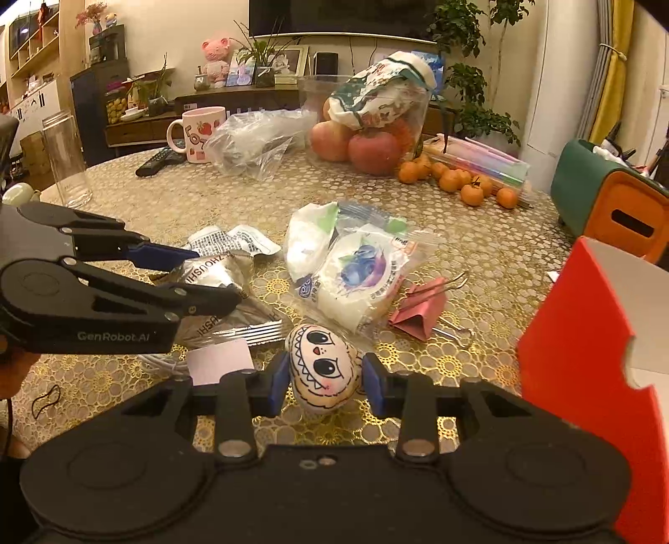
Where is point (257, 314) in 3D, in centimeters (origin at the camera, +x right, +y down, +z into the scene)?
(-4.8, 1.9, 20.7)

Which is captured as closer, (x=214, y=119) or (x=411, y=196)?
(x=411, y=196)

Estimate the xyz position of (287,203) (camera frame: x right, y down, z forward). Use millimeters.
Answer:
(-52, -105, 384)

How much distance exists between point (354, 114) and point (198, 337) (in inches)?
14.63

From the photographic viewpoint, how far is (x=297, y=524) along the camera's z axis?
0.04 m

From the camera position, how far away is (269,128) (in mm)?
443

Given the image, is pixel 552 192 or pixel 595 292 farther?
pixel 552 192

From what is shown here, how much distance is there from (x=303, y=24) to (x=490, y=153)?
1659mm

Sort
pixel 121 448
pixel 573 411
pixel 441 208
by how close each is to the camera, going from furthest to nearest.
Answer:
pixel 441 208, pixel 573 411, pixel 121 448

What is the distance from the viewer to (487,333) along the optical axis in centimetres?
23.4

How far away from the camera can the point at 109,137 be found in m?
1.82

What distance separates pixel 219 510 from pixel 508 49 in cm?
190.7

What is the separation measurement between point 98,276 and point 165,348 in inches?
1.82

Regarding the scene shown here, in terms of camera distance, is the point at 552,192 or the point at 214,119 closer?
the point at 552,192

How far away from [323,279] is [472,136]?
150.9 centimetres

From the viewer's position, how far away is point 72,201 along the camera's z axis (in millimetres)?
395

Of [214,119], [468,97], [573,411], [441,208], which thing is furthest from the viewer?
[468,97]

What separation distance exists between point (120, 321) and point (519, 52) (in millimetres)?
1916

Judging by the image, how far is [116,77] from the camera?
1.67 m

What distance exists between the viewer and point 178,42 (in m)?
1.55

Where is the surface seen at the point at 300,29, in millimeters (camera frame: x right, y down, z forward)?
(-170, -1525, 1382)

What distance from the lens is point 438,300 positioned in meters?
0.23

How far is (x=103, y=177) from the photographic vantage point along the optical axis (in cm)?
49.8
